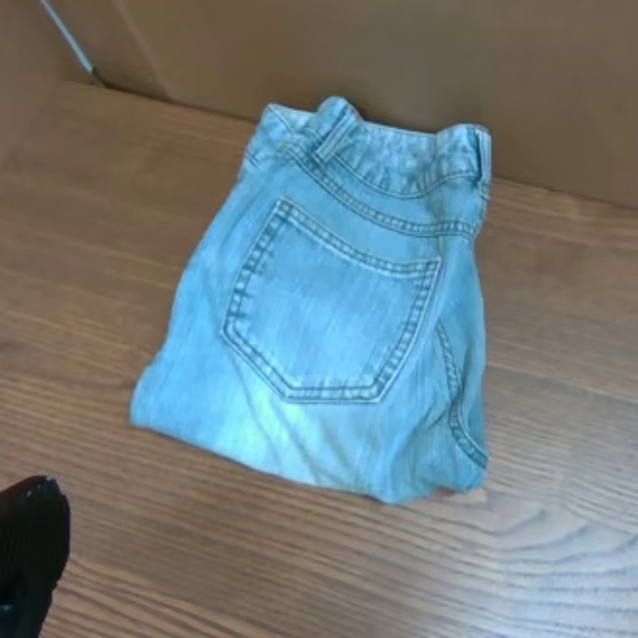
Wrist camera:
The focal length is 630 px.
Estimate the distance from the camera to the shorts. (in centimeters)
40.6
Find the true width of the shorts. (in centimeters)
20.5
